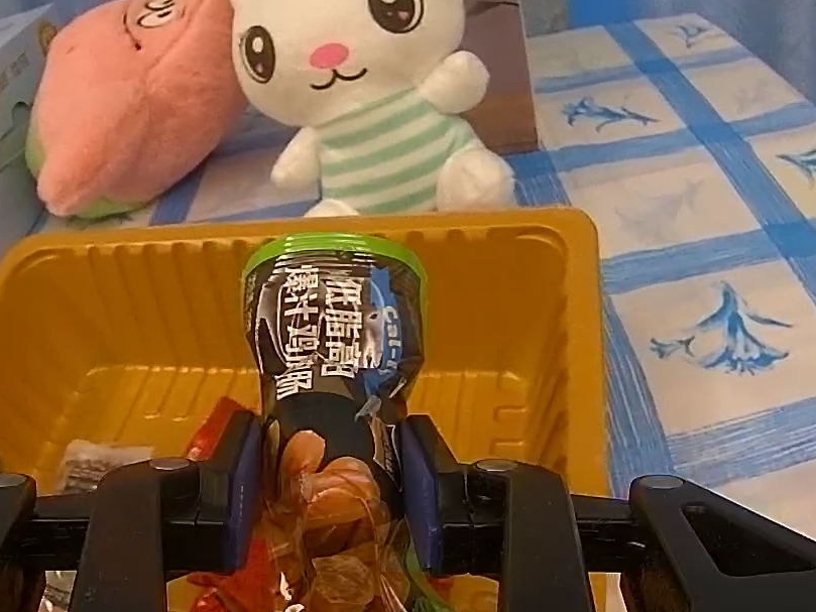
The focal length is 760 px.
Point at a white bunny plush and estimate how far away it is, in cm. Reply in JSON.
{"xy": [351, 34], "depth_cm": 34.2}
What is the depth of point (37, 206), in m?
0.536
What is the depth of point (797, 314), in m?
0.288
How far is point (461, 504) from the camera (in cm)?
9.6
